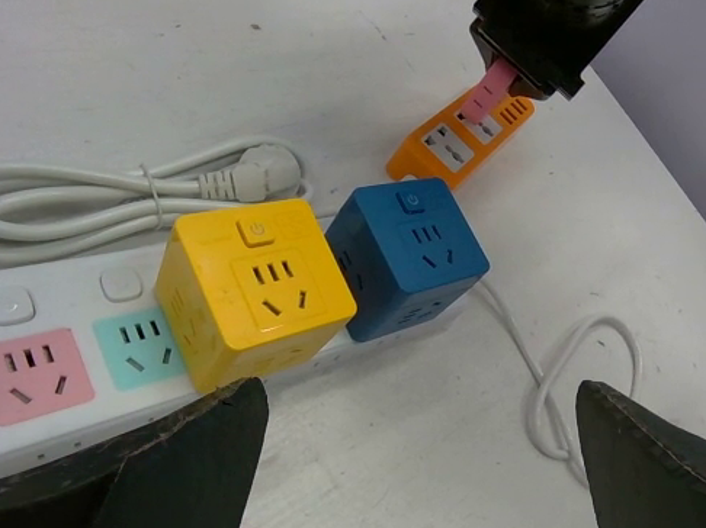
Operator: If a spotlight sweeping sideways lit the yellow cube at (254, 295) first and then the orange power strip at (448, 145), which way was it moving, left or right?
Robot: right
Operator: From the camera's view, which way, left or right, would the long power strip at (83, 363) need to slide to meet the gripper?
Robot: right
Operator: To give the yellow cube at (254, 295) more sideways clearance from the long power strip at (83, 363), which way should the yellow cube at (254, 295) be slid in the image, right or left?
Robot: right
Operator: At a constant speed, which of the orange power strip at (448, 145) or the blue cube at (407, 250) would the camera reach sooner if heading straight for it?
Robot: the blue cube
